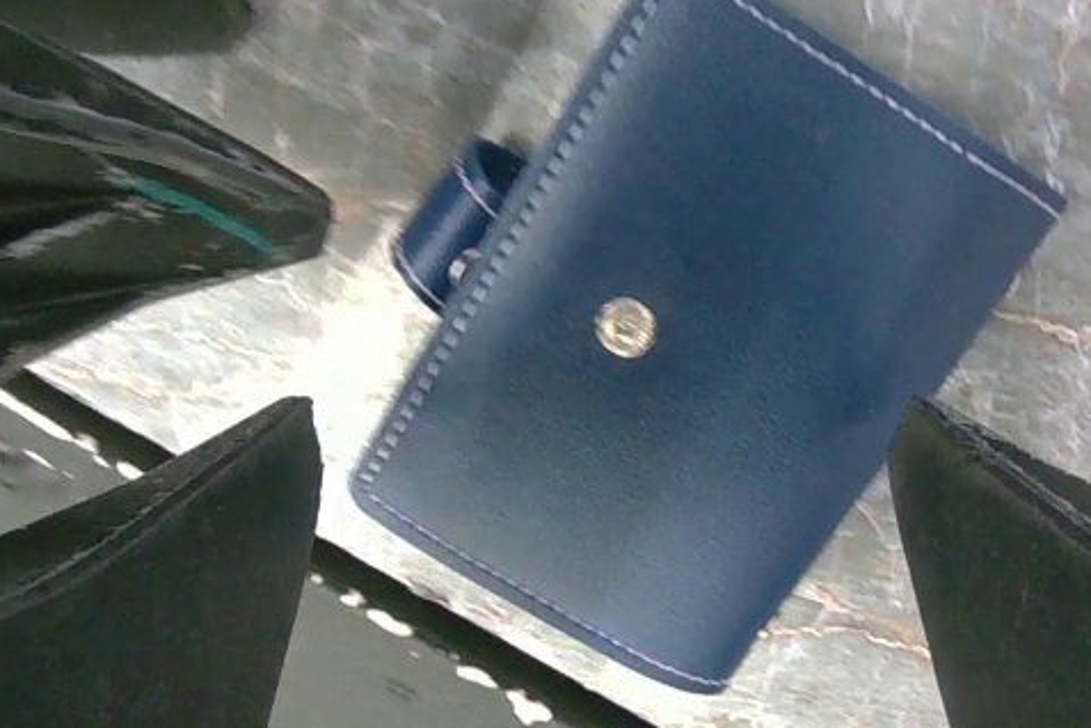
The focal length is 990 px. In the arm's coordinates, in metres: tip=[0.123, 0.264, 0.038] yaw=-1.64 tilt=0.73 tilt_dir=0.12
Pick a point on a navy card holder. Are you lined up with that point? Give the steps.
Navy card holder: at (717, 280)
Spot straight below the gripper: (613, 401)
Gap right in the image ≈ 0.017 m
Gap up in the image ≈ 0.020 m
Image right, in the arm's axes = (cos(yaw), sin(yaw)) = (cos(-1.64), sin(-1.64)) = (-0.069, -0.998)
Image up, in the arm's axes = (-sin(yaw), cos(yaw)) = (0.998, -0.069)
Move = gap right * image right + gap up * image up = 0.017 * (-0.069, -0.998) + 0.020 * (0.998, -0.069) = (0.019, -0.018) m
New position = tip + move = (0.123, 0.264) + (0.019, -0.018) = (0.142, 0.246) m
Length of the move = sqrt(0.019^2 + (-0.018)^2) = 0.026 m
Lined up (within 0.02 m)? 0.026 >= 0.02, so no
